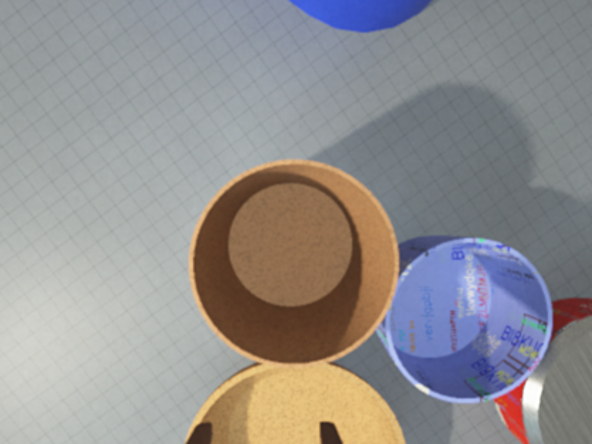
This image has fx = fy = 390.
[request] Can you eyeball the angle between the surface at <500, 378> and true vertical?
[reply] Approx. 1°.
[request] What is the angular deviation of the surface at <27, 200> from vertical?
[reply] Approx. 90°.
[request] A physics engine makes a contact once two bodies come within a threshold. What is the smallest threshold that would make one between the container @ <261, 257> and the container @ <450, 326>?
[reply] Approx. 1 cm.
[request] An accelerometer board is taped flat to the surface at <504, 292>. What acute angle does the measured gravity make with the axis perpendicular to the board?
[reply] Approx. 87°.
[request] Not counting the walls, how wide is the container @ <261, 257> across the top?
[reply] Approx. 6 cm.
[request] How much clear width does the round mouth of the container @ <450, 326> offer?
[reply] Approx. 6 cm.
